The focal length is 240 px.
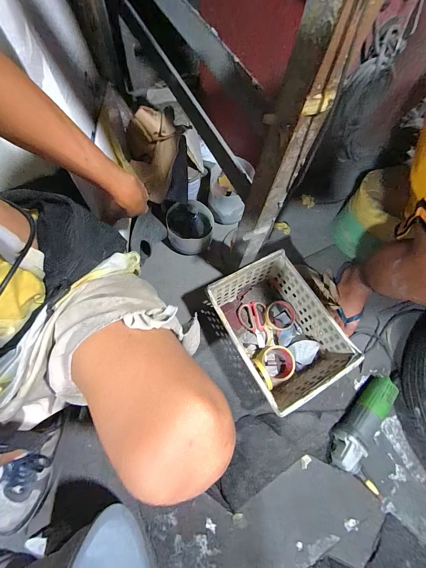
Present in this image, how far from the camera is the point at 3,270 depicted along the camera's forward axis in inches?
10.12

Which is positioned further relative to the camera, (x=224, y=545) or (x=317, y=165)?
(x=317, y=165)

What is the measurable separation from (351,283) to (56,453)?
33.72 inches

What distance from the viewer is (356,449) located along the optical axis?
1.745ft

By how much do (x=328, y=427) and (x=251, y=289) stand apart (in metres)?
0.396

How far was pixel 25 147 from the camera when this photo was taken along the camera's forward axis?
0.296 meters

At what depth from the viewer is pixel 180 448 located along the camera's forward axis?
0.178 metres

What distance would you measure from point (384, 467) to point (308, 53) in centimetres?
80.3

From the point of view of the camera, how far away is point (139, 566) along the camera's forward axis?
0.491 m

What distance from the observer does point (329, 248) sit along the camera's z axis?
826 mm

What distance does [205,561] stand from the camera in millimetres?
482

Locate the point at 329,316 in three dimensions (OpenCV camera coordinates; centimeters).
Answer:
(28.2, 7.8, 58.5)

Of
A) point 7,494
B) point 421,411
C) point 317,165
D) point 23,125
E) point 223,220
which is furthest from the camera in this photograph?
point 317,165

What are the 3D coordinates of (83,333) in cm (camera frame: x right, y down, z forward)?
(-14.1, 5.4, 26.2)

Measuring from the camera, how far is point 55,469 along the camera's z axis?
523mm

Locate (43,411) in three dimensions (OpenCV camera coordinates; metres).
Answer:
(-0.304, 0.229, 0.433)

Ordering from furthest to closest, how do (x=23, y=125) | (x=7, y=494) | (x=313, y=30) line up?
1. (x=7, y=494)
2. (x=23, y=125)
3. (x=313, y=30)

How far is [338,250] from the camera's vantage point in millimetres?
810

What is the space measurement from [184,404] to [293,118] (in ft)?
1.136

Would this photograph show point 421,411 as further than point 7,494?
Yes

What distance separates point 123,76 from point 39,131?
100.5 centimetres

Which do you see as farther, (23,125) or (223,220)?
(223,220)

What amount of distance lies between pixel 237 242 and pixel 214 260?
0.188 metres
